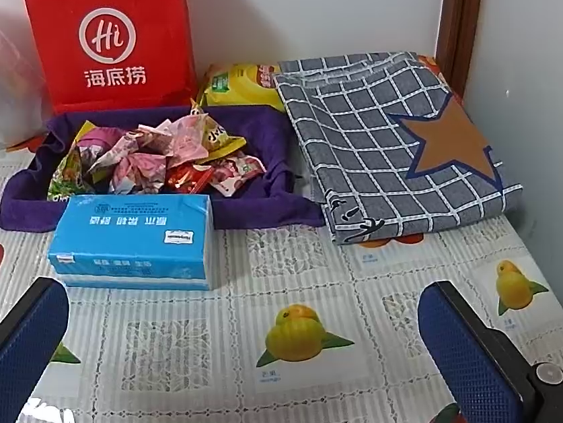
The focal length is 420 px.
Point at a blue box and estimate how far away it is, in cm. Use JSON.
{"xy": [109, 241], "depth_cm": 36.9}
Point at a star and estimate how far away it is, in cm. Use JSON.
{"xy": [446, 138], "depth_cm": 52.1}
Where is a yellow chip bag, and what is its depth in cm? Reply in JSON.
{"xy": [241, 83], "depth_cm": 63.7}
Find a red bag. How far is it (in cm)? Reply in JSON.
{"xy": [109, 25], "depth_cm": 53.0}
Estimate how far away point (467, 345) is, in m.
0.081
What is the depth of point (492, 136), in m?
0.630
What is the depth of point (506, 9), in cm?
53.3
